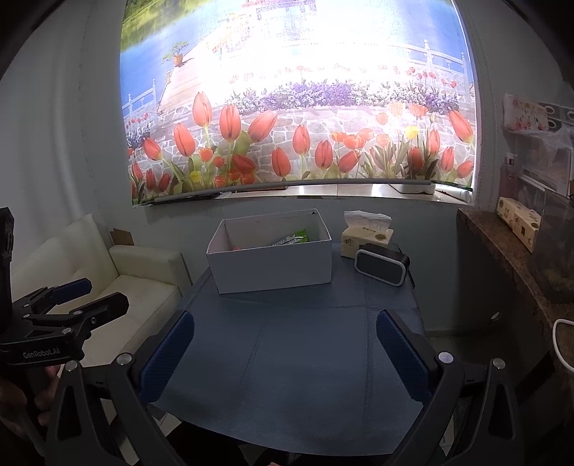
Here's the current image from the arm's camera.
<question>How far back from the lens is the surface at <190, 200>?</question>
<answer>874 mm</answer>
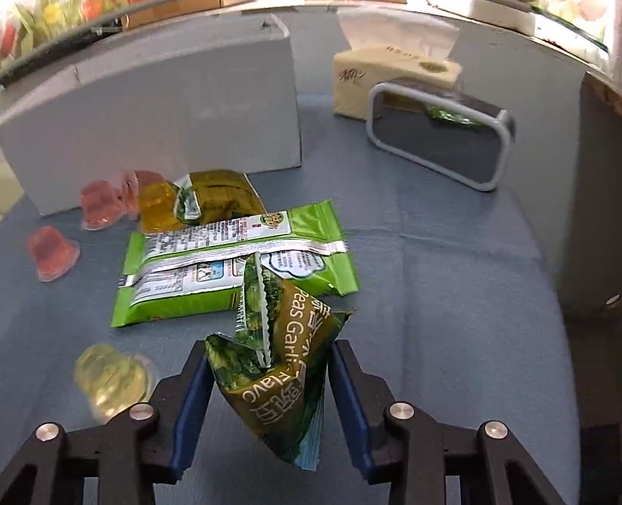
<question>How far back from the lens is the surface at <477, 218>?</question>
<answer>235 mm</answer>
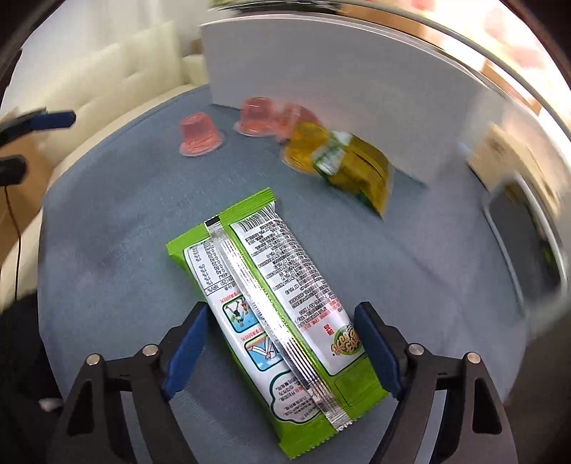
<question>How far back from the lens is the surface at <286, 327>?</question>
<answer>102 mm</answer>
